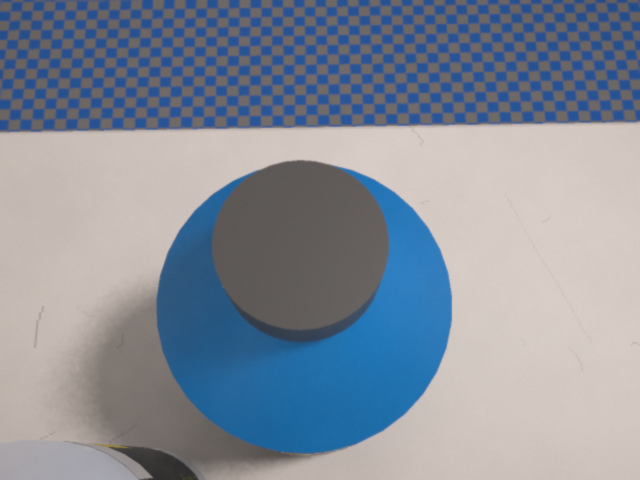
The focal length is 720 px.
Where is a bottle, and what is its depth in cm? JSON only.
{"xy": [307, 289], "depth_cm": 12.0}
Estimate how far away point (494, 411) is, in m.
0.26
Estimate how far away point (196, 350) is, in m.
0.15
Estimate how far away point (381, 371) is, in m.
0.15
